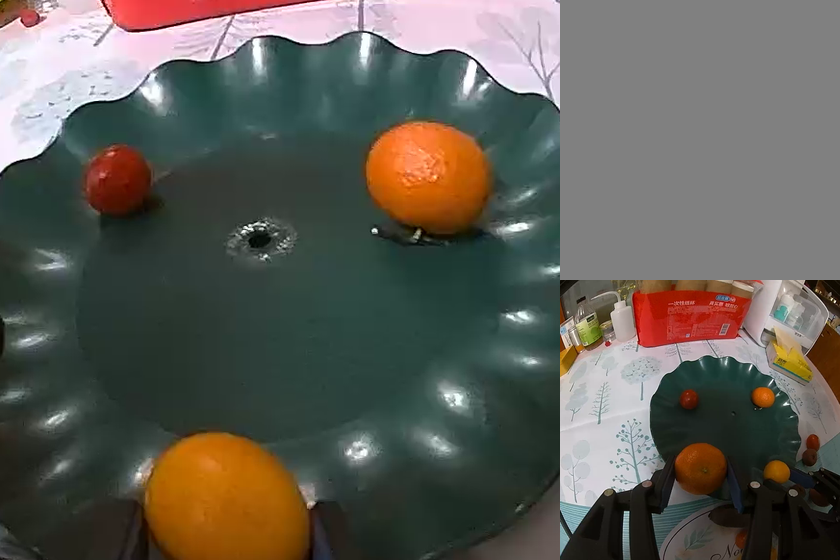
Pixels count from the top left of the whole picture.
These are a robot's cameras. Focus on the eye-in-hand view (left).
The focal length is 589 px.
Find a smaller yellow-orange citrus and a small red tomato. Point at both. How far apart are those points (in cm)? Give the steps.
Smaller yellow-orange citrus: pixel (228, 513), depth ≈ 10.3 cm
Small red tomato: pixel (117, 179), depth ≈ 21.7 cm
Difference across the image ≈ 10.7 cm
Depth difference = 21.7 - 10.3 = 11.4 cm
Total distance = sqrt(difference across the image^2 + depth difference^2) = sqrt(10.7^2 + 11.4^2) = 15.6 cm
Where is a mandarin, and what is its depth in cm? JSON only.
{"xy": [427, 176], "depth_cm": 16.1}
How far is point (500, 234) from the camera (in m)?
0.176
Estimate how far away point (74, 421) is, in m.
0.177
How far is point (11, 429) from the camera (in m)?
0.171
